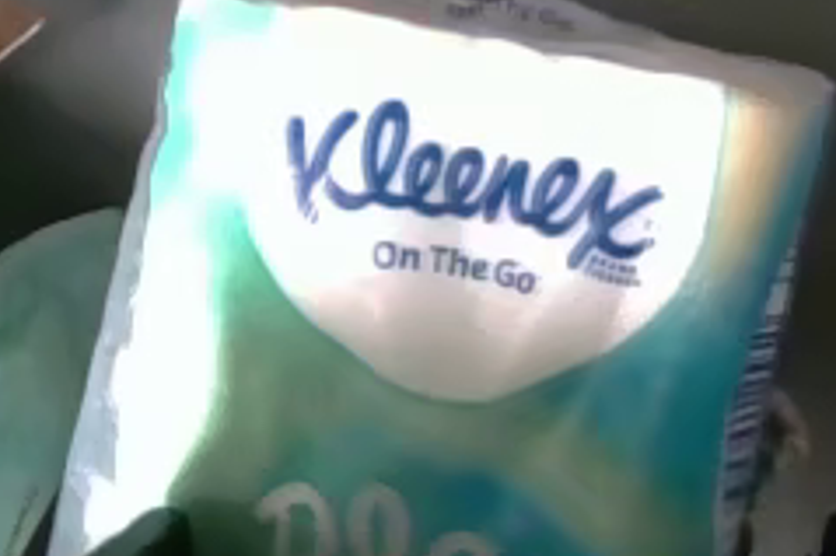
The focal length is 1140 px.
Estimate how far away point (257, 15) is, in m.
0.08
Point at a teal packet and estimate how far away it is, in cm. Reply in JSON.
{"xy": [435, 368], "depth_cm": 7.8}
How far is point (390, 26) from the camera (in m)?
0.08
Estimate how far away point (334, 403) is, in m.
0.08
